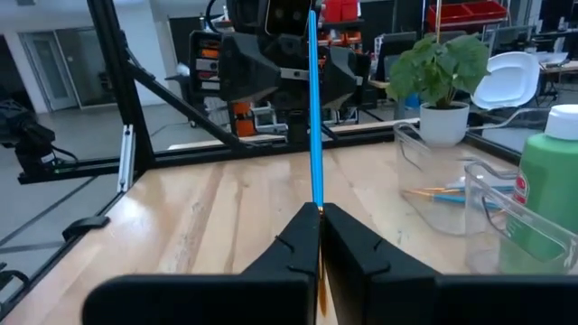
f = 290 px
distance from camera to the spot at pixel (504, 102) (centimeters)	198.9
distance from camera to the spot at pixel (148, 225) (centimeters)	44.8
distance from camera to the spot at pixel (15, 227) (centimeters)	226.8
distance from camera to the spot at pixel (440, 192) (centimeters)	44.4
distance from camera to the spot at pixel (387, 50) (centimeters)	218.4
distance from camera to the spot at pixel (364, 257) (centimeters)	6.4
